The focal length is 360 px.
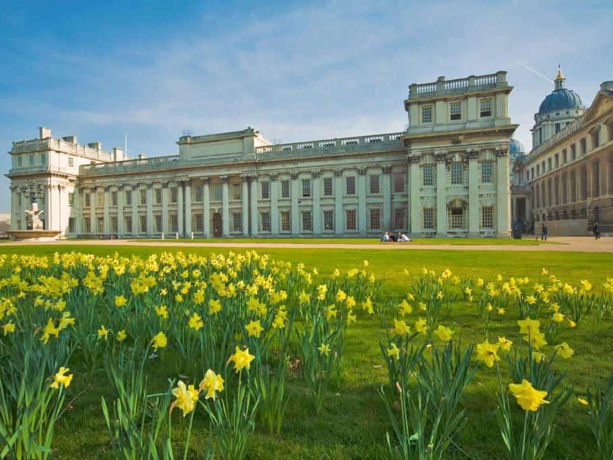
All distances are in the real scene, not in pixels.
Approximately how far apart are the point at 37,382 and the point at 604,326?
665cm

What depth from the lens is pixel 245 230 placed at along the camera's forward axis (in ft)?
161

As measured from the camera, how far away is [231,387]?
10.6ft

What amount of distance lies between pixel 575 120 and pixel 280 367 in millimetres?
72534

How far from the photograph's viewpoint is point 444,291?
6827 mm

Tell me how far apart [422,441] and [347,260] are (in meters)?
11.5

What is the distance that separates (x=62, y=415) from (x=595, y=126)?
212 feet

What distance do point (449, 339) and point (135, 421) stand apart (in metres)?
2.22

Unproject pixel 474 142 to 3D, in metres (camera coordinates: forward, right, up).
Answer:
(37.89, 17.11, 8.97)

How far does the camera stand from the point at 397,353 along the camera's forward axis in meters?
2.77

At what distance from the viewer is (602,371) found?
3715mm

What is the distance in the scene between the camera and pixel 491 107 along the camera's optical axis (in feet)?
123

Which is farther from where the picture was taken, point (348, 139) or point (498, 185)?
point (348, 139)

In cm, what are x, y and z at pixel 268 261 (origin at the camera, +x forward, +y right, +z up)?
(1056, -111, -92)

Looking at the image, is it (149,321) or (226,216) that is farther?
(226,216)

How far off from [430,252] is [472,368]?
46.4 ft

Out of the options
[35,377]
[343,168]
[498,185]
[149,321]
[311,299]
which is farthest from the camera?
[343,168]

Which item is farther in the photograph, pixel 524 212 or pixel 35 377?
pixel 524 212

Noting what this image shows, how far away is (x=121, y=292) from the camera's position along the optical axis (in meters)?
5.68

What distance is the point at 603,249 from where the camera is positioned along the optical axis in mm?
19023

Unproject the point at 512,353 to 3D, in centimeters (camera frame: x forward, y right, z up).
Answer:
(367, 203, -122)

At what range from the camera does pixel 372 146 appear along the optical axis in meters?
43.9

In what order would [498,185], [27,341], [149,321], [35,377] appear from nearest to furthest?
[35,377], [27,341], [149,321], [498,185]
